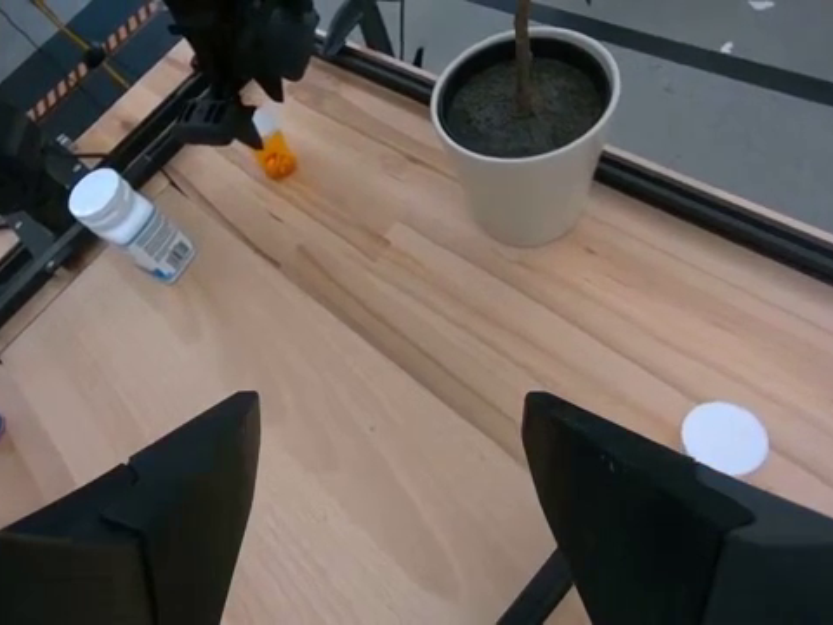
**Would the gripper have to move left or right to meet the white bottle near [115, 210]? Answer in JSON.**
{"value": "left"}

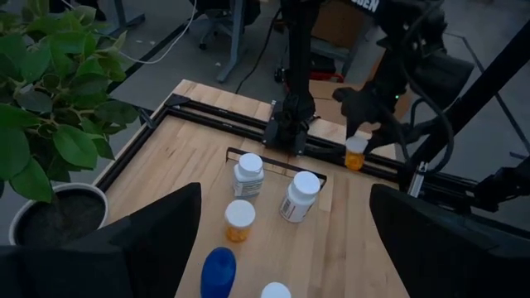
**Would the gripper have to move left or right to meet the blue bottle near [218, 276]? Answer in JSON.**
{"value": "left"}

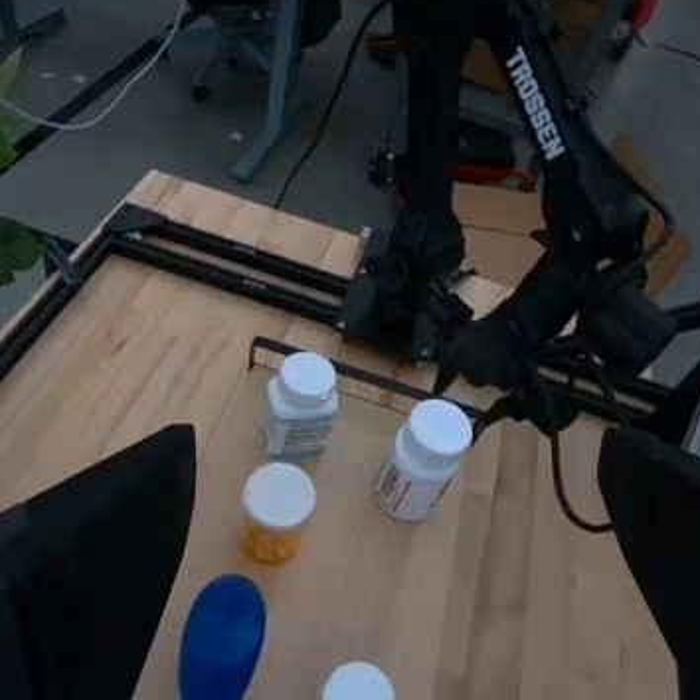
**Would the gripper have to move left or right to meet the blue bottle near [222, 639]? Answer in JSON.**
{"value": "left"}

